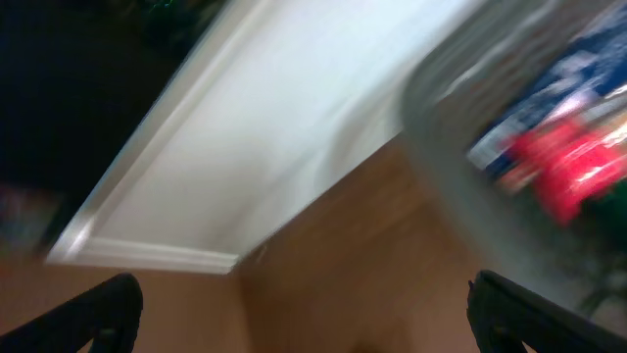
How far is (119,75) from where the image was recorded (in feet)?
1.962

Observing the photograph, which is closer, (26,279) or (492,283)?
(492,283)

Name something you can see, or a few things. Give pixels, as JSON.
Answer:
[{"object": "container", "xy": [460, 147]}]

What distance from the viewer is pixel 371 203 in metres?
0.649

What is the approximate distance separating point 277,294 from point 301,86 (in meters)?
0.492

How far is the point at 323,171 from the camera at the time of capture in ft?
2.213

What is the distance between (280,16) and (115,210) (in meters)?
0.457

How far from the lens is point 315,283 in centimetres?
68.2

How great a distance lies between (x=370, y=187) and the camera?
662 millimetres

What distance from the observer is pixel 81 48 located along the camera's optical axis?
55.8cm

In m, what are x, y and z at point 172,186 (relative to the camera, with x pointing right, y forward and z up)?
(-0.260, 0.577, -0.017)

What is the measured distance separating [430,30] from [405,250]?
36.6cm

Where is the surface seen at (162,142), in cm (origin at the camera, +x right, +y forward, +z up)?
(-24.2, 49.9, 5.4)

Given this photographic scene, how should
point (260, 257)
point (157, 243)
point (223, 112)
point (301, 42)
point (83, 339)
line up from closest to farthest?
point (83, 339) < point (301, 42) < point (223, 112) < point (157, 243) < point (260, 257)

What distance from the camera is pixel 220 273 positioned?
31.18 inches

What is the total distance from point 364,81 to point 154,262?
58.2cm

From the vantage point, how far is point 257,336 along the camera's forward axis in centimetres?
74.8

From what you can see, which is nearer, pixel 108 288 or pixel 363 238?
pixel 108 288
